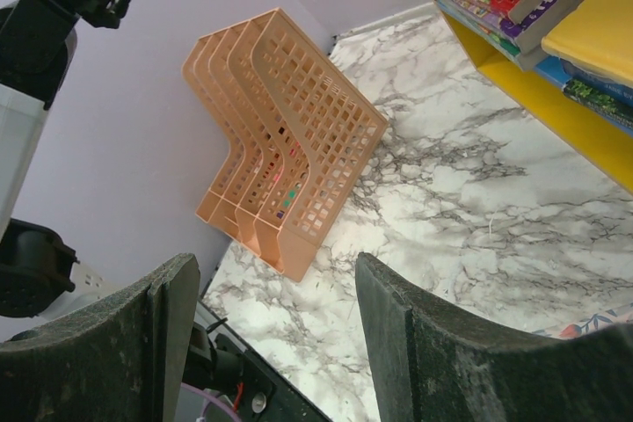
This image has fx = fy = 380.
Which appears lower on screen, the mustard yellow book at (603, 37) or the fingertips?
The fingertips are lower in the photo.
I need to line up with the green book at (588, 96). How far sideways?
Should be 0.23 meters right.
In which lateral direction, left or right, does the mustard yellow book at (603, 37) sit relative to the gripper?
Right.
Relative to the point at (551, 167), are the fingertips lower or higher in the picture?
In the picture, the fingertips appear lower than the point at (551, 167).
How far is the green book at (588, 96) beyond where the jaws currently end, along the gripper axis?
About 0.17 meters.
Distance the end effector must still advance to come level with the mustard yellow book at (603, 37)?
0.17 meters in the pointing direction.
